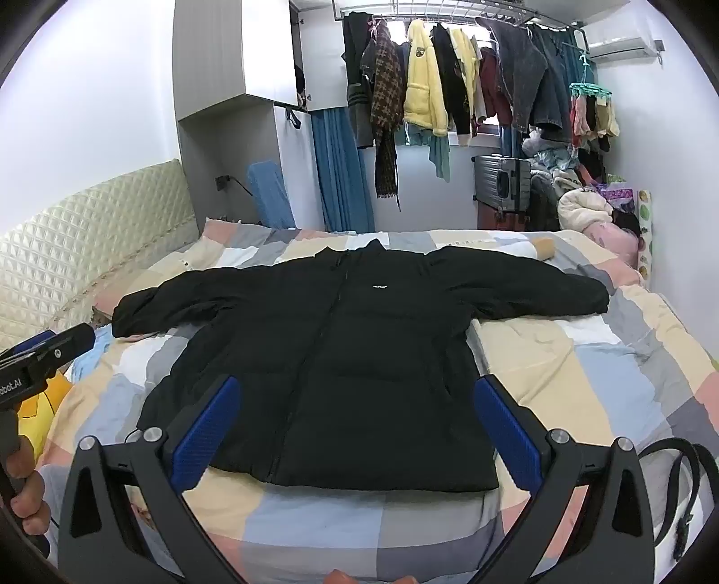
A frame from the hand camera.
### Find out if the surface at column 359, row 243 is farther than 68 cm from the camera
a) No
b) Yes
b

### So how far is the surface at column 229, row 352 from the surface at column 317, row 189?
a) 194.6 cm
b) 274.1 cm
a

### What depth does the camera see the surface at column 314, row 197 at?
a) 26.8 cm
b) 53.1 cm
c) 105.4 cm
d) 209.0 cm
d

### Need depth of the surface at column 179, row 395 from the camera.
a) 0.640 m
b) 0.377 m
b

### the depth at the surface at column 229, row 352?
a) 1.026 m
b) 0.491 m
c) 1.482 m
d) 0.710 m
b

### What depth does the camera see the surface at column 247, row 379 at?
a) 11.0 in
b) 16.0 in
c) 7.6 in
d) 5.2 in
b

